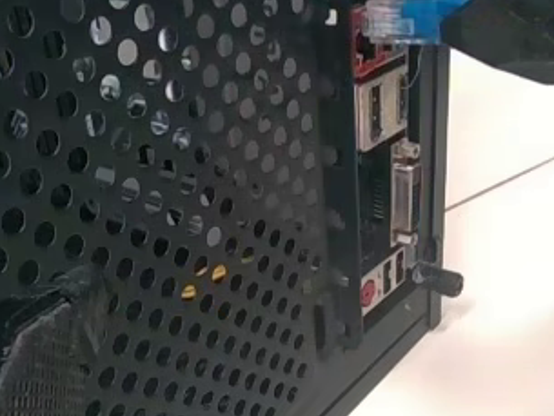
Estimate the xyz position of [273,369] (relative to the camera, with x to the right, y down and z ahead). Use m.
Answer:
(-0.001, 0.045, 0.199)

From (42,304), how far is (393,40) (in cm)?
13.7

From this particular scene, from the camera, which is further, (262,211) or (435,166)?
(435,166)

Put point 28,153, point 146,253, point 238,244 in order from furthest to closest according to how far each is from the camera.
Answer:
point 238,244
point 146,253
point 28,153

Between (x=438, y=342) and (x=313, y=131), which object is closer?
(x=313, y=131)

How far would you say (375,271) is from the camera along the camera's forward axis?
234 millimetres

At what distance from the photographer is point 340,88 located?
19.1cm

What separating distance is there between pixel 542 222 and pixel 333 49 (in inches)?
7.61

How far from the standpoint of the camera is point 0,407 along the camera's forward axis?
0.219ft

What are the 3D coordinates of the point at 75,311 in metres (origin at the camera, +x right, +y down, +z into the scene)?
(-0.026, 0.013, 0.093)

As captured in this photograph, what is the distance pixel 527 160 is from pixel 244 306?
0.259 meters

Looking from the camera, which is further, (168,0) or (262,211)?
(262,211)

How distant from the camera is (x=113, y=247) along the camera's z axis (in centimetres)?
14.3

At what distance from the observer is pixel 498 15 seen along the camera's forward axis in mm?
160

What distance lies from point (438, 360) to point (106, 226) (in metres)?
0.161

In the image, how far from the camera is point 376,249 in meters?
0.232

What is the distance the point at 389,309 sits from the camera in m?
0.248

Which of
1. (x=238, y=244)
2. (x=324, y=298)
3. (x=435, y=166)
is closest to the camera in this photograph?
(x=238, y=244)

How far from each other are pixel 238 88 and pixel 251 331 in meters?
0.065

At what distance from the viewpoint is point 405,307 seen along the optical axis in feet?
0.848

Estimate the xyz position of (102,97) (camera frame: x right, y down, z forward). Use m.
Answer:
(-0.032, -0.021, 0.135)

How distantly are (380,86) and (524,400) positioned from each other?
11.9cm

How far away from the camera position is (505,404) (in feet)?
0.791
